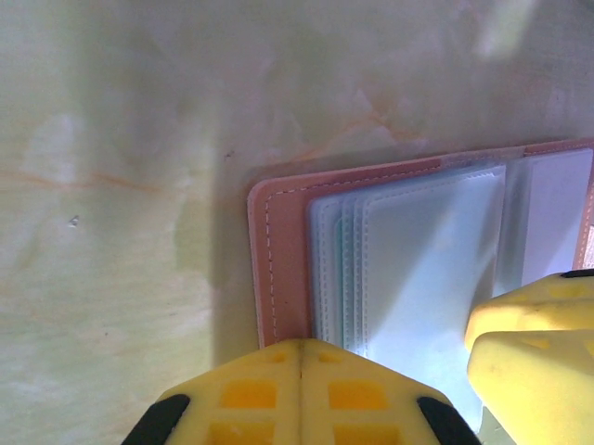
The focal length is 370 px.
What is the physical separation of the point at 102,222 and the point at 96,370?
30 millimetres

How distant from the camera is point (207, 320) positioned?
82 millimetres

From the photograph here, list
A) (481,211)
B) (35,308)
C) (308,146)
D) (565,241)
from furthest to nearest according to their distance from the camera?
(565,241) > (481,211) > (308,146) > (35,308)

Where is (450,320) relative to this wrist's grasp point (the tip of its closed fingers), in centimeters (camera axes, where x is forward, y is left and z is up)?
(1.6, -4.6, 0.0)

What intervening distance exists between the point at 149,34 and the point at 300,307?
0.07 meters

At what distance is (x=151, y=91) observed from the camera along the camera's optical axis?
0.07 m

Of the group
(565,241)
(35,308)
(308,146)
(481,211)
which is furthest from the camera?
(565,241)

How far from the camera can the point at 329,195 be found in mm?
88

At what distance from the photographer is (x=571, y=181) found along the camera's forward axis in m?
0.14

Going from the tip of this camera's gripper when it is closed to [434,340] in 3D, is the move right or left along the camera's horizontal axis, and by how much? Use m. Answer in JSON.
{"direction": "right", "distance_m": 0.040}

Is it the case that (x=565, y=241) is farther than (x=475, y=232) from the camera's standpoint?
Yes

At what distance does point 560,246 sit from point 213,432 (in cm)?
14.9

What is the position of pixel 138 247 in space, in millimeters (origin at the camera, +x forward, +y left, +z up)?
(71, 31, -5)

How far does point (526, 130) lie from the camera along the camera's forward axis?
0.13 m

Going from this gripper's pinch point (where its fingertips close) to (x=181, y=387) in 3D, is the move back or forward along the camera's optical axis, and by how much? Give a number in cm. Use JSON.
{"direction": "back", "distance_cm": 2.8}

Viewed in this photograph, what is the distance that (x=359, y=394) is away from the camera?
0.233 feet

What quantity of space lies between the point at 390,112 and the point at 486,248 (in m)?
0.05

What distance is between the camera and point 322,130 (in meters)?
0.09

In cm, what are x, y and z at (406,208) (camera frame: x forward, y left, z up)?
(9.3, -2.8, 0.4)

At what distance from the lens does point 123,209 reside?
2.67 inches

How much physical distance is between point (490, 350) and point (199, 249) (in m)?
0.07

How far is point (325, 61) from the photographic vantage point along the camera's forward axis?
8.3 centimetres

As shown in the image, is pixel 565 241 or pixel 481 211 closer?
pixel 481 211

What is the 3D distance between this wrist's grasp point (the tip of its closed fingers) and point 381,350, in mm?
23

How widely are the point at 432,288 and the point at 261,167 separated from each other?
0.06 metres

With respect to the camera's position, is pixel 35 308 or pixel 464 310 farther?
pixel 464 310

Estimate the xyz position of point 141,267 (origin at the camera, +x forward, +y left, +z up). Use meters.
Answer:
(0.072, 0.031, -0.009)
